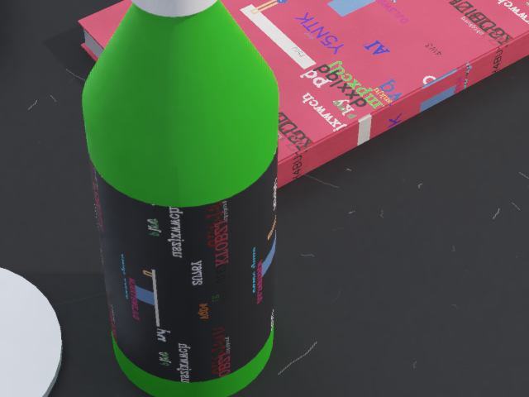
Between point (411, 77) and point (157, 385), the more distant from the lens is point (411, 77).
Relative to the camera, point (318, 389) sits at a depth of 53.1 cm.
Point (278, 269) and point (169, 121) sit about 16.6 cm from each other.
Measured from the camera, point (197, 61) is 41.2 cm away.
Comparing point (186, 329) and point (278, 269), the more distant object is point (278, 269).
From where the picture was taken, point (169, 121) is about 41.8 cm away.
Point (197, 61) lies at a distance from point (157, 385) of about 15.9 cm.
